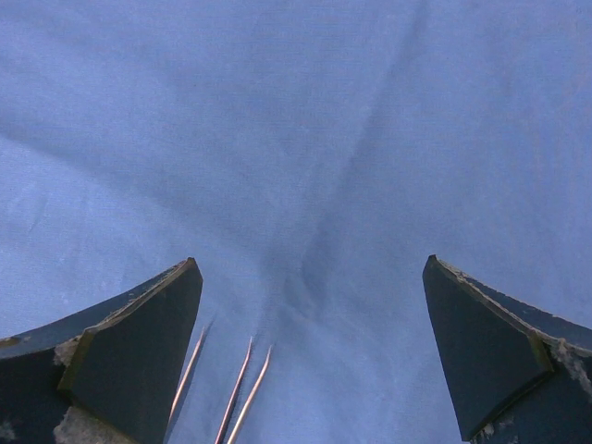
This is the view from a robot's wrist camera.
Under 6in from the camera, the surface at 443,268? Yes.
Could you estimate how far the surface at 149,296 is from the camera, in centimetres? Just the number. 10.6
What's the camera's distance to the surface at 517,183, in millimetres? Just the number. 239
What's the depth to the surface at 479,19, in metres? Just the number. 0.237
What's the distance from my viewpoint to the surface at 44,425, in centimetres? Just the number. 6.7
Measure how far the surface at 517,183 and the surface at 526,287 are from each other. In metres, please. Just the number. 0.065
